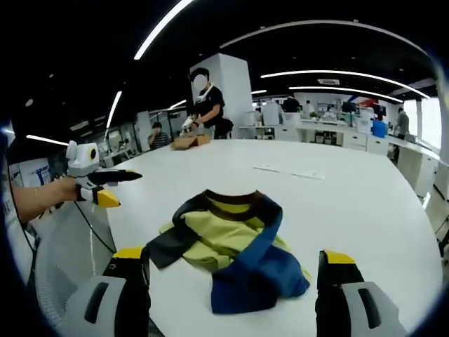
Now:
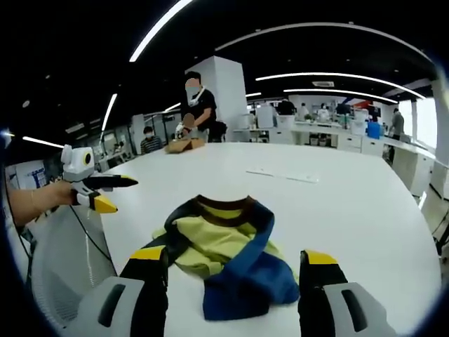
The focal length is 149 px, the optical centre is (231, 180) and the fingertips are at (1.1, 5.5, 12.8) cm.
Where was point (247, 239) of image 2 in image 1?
[255, 233]
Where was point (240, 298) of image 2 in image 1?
[249, 291]
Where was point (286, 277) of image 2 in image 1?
[294, 270]
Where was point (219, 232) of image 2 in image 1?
[227, 226]
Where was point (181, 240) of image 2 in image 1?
[188, 234]
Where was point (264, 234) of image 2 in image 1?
[272, 228]
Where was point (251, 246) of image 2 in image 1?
[259, 239]
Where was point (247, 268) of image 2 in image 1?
[256, 261]
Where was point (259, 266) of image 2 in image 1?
[267, 259]
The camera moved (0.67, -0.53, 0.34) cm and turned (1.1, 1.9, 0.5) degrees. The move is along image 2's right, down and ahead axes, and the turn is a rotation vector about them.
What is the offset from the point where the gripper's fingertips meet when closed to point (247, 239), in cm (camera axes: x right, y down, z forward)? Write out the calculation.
Same point in image 1: (255, 233)
Lens distortion: small
Corrected for the turn = (255, 233) rotated by (-1.1, -1.9, -0.5) degrees = (251, 236)
Disparity in x = 251 - 247 = 4 px, too small to triangulate
Estimated depth: about 26.2 cm
Right of the camera: about 3.0 cm
Down from the camera: about 11.1 cm
Offset = (right, down, depth) - fingertips = (3.0, 11.1, 26.2) - (1.1, 5.5, 12.8) = (1.9, 5.6, 13.4) cm
Between the fingers? no
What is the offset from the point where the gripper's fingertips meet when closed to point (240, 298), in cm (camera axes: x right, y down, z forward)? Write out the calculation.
Same point in image 1: (249, 291)
Lens distortion: too large to triangulate
Estimated depth: about 13.3 cm
Right of the camera: about 1.0 cm
Down from the camera: about 13.7 cm
Offset = (right, down, depth) - fingertips = (1.0, 13.7, 13.3) - (1.1, 5.5, 12.8) = (-0.1, 8.2, 0.5) cm
Between the fingers? no
